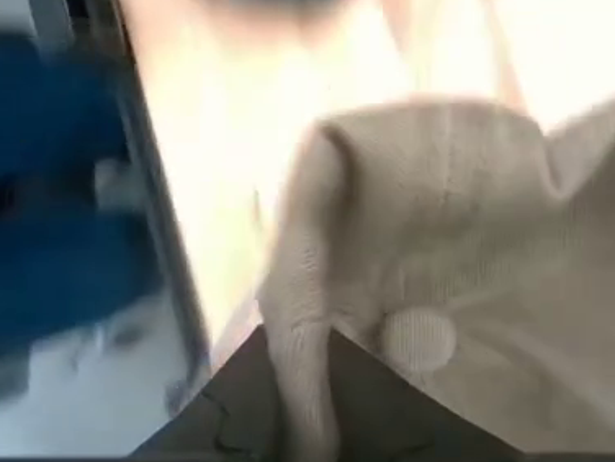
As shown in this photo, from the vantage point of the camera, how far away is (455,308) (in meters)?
0.194

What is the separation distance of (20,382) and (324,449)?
839 millimetres

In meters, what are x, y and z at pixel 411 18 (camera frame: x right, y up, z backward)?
(0.049, 0.103, -0.269)

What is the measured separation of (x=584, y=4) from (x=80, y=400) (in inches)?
43.74

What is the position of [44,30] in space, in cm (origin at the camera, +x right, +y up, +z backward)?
(-14.3, 10.9, -27.9)

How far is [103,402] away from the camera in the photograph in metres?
1.049

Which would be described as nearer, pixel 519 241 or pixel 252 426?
pixel 252 426

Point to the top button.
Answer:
(417,338)

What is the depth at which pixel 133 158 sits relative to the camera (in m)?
0.325

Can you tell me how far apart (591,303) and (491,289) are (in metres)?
0.040

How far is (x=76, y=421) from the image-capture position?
3.510 feet

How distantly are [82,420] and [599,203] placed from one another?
1.120 m

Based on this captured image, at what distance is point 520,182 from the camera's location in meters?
0.179

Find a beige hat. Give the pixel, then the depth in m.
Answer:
(514, 238), 0.193 m

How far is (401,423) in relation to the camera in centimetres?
6.6

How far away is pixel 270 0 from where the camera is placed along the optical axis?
0.953ft

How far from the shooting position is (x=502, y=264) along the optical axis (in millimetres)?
196

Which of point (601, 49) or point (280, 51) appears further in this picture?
point (280, 51)

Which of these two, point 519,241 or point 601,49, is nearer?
point 519,241
